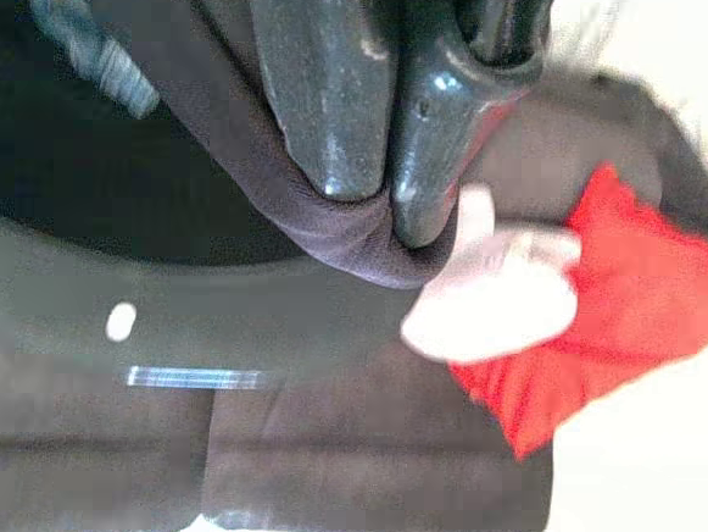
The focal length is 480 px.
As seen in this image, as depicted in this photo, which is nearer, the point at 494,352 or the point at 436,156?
the point at 436,156

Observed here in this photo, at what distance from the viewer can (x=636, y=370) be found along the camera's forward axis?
0.796 meters

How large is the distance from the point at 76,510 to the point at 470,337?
0.741m

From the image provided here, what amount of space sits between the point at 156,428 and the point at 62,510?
191 mm

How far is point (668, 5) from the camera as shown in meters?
0.853

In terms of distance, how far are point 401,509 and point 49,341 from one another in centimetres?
81.4

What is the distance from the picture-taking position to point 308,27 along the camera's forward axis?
0.189ft

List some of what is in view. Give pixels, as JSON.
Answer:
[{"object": "dark garment", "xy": [329, 239]}]

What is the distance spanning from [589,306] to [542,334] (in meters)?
0.109

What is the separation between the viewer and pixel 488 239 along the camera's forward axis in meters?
0.678

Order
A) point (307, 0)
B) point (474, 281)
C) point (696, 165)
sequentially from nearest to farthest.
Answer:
point (307, 0) → point (474, 281) → point (696, 165)

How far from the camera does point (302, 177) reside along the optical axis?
72 millimetres

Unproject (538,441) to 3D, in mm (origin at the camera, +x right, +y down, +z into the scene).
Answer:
(363, 346, 954)

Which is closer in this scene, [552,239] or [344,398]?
[552,239]

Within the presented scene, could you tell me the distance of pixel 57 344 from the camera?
38.5cm

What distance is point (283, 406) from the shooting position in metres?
0.941

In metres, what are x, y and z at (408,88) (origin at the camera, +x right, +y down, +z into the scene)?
(0.007, -0.022, 0.061)

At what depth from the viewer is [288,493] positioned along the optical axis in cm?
94.1
